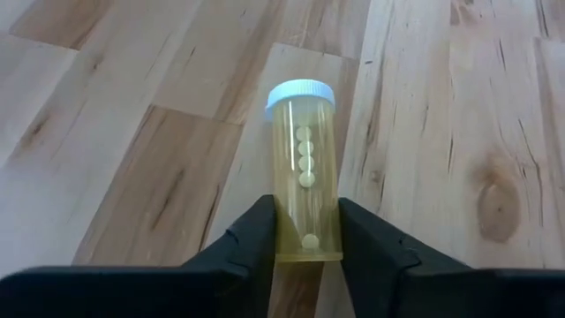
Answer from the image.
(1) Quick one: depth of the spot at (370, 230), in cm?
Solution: Roughly 7.7cm from the viewpoint.
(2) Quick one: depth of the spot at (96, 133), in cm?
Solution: Roughly 11.6cm from the viewpoint.
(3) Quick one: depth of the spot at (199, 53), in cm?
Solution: Roughly 13.3cm from the viewpoint.
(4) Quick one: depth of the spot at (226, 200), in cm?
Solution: Roughly 10.8cm from the viewpoint.
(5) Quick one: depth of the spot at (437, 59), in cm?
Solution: Roughly 13.8cm from the viewpoint.
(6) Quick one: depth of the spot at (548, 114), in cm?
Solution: Roughly 13.0cm from the viewpoint.
